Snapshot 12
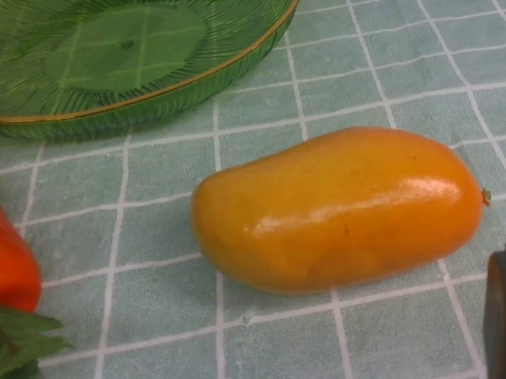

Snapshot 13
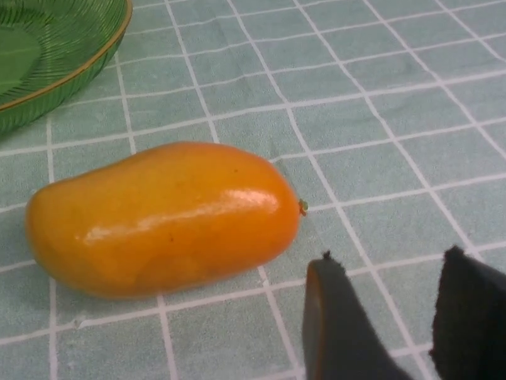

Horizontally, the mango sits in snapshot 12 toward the right.
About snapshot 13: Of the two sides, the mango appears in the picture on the left.
